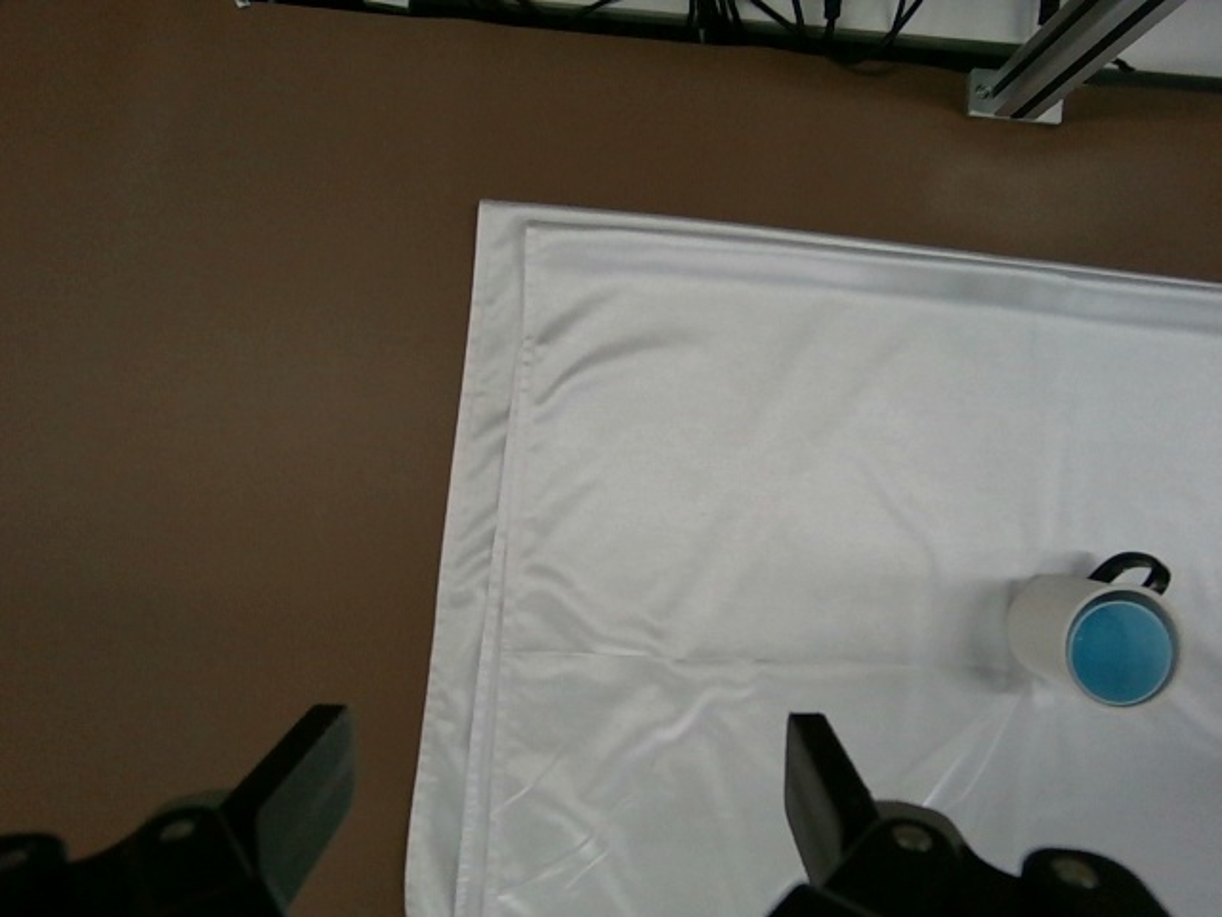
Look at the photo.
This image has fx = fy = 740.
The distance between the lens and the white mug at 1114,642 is 554 mm.
